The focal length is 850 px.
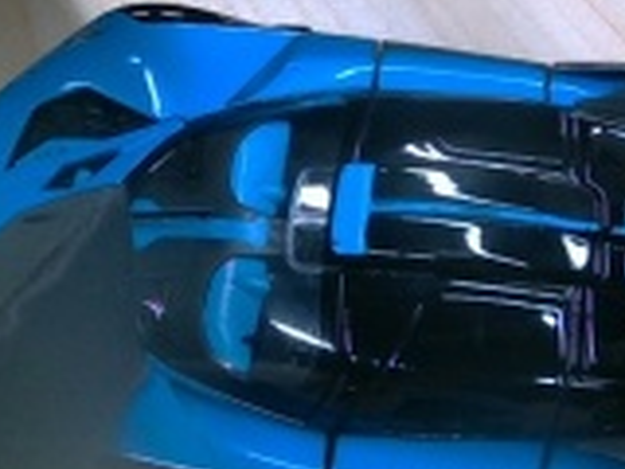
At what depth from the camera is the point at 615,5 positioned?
149 mm

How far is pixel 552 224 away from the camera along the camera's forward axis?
9.3 cm

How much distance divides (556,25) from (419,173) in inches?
2.65

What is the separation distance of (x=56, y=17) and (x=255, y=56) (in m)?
0.054

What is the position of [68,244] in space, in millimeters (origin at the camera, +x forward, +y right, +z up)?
(79, -21, -1)

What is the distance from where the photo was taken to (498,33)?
0.486 ft

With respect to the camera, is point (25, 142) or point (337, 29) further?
point (337, 29)

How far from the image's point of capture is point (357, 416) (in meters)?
0.096

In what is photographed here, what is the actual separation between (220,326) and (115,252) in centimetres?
2.0

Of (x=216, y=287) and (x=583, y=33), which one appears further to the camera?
(x=583, y=33)

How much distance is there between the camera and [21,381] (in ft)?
0.232

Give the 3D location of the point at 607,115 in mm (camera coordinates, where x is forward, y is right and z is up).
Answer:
(105, 38, 15)

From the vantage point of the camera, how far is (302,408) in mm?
98

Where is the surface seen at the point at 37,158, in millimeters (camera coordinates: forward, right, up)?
(119, -37, 11)

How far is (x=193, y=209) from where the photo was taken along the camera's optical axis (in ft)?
0.360

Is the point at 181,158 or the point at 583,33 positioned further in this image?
the point at 583,33

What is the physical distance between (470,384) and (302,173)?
0.104 feet

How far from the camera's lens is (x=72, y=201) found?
3.43 inches

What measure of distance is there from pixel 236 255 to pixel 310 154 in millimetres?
16

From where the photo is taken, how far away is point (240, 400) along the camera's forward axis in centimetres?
10.0
